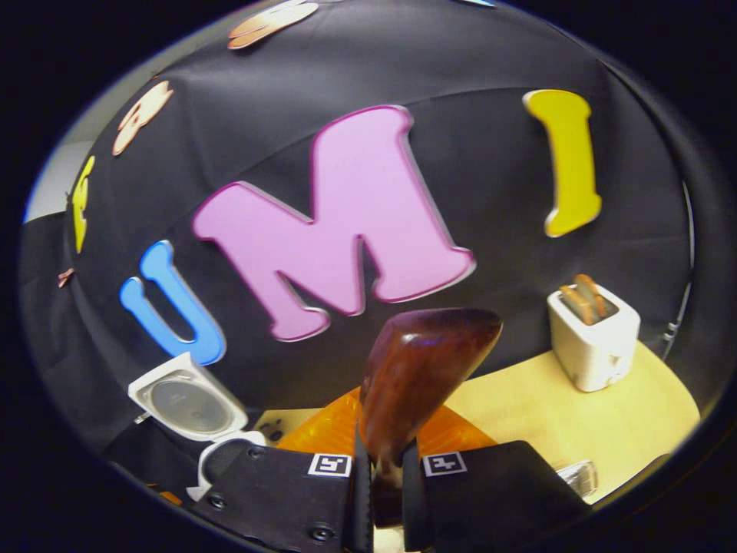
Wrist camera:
Is the cooker lid at (186, 399) less than 0.24 meters away from where the picture was taken?
A. Yes
B. No
=> B
Is the spoon at (421, 376) less than 0.1 meters away from where the picture was taken?
A. No
B. Yes
=> B
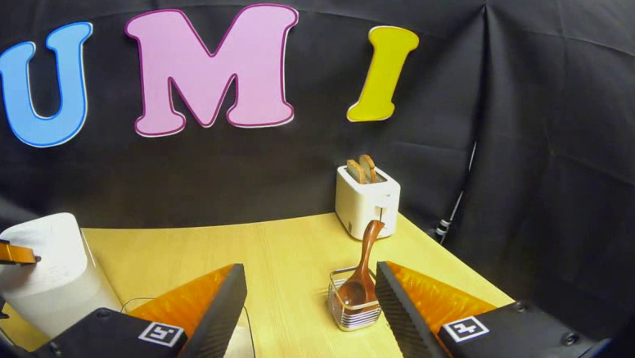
Is pixel (167, 199) less than 0.46 meters away from where the picture was taken?
A. No
B. Yes
=> A
Is the rice container at (237, 350) less than 0.2 meters away from where the picture was taken?
A. Yes
B. No
=> B
